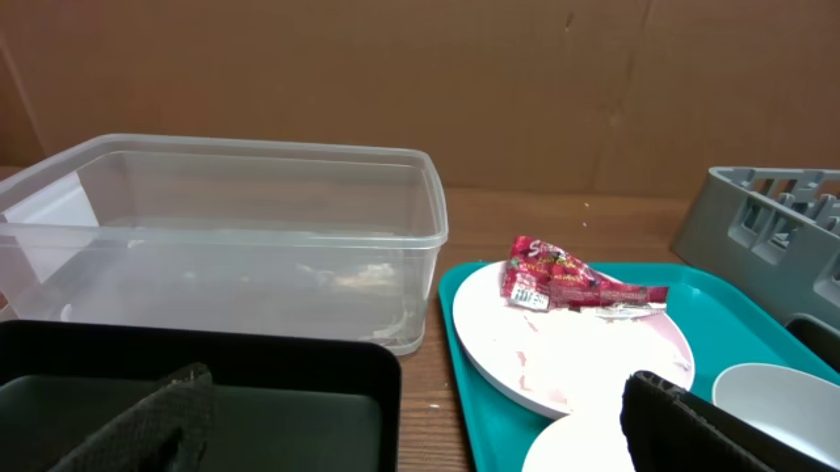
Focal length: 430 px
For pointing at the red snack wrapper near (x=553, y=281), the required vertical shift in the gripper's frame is down.
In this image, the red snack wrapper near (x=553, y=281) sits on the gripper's right.
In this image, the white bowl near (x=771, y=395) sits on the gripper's right.
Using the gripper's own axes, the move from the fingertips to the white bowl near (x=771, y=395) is 23.3 cm right, 14.6 cm down and 13.5 cm forward.
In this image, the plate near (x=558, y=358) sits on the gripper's right.
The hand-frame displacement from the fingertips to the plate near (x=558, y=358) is 10.5 cm right, 15.5 cm down and 18.1 cm forward.
